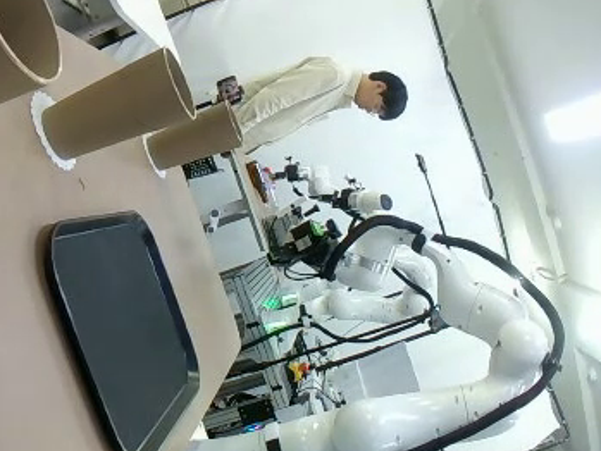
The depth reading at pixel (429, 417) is 3.4 ft.
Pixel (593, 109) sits 10.2 ft from the camera.
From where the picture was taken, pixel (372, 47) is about 14.4 ft away.
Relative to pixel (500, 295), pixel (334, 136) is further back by 10.6 ft.
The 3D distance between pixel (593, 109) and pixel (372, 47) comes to 5.8 ft.
